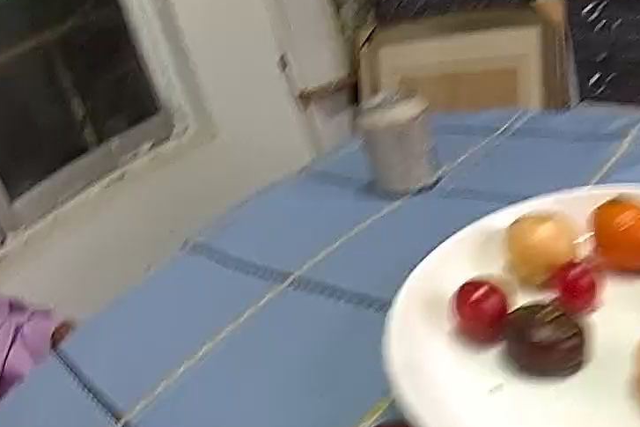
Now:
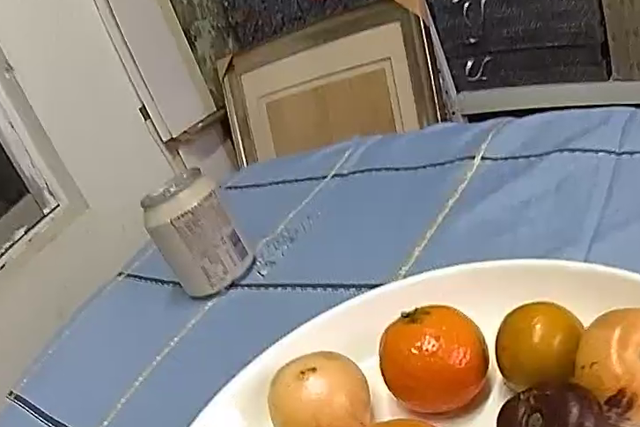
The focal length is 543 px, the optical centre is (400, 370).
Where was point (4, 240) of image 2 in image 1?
[127, 152]
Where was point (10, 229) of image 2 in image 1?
[135, 142]
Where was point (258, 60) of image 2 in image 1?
[398, 37]
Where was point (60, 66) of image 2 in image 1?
[212, 2]
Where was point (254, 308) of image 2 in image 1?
[448, 206]
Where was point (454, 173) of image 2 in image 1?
[608, 146]
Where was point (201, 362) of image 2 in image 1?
[403, 234]
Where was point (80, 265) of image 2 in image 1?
[198, 189]
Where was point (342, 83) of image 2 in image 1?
[476, 72]
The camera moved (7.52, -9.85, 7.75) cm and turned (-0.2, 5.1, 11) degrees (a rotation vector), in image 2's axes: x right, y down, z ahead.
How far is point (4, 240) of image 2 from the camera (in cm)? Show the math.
Match in image 1: (127, 152)
Lens distortion: too large to triangulate
Estimated depth ≈ 107.0 cm
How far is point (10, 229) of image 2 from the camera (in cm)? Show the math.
Match in image 1: (135, 142)
Lens distortion: too large to triangulate
Estimated depth ≈ 107.7 cm
